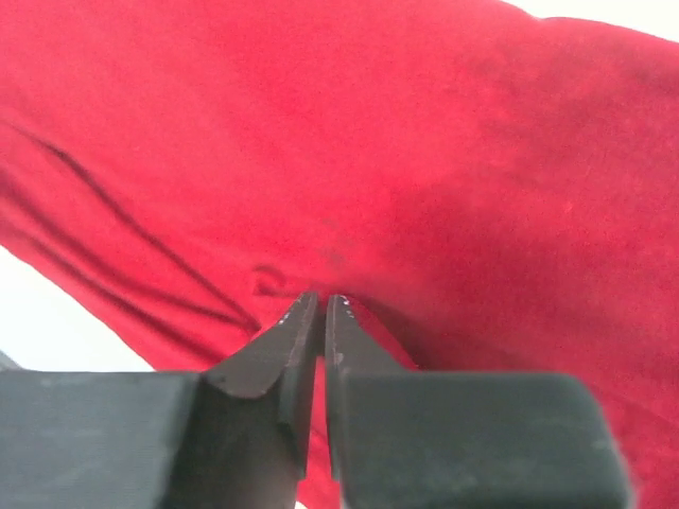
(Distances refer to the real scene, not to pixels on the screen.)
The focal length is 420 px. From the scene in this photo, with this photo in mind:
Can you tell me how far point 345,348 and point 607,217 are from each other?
0.359 ft

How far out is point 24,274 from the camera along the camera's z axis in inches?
11.71

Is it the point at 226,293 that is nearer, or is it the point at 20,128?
the point at 226,293

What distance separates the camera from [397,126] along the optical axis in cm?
16.4

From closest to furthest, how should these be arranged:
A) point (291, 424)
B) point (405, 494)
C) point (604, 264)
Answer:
point (405, 494) < point (291, 424) < point (604, 264)

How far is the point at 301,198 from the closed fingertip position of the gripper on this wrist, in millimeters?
61

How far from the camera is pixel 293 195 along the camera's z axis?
190 millimetres

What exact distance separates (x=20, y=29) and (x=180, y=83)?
12.4 centimetres

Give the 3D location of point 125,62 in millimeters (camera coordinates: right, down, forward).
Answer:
(-111, -103, 214)

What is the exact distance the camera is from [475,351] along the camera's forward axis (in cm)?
17.3

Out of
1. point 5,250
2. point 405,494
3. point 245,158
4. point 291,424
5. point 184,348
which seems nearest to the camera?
point 405,494

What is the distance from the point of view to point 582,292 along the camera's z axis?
0.153 metres

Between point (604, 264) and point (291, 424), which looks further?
point (604, 264)

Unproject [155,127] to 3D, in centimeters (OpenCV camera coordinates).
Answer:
(-9.7, -7.0, 21.8)

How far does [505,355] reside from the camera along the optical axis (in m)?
0.169

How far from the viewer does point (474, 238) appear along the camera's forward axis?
163mm

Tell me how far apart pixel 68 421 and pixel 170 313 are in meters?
0.212

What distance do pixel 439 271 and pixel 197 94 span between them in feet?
0.465

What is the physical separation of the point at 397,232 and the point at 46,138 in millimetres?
230

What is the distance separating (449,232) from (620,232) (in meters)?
0.058

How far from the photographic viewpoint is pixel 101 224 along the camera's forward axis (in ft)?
0.801

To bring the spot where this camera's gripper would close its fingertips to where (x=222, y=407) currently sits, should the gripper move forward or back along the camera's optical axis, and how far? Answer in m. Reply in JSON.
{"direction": "back", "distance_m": 0.105}

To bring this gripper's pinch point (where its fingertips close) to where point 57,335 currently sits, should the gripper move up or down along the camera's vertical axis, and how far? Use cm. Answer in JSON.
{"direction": "down", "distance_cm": 3.8}

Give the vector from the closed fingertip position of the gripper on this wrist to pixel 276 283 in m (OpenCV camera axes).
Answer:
(-0.025, -0.005, 0.056)

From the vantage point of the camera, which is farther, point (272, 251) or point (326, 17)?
point (272, 251)

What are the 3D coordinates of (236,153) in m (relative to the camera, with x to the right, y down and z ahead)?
(-0.050, -0.052, 0.199)

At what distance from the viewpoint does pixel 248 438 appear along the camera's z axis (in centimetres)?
5.4
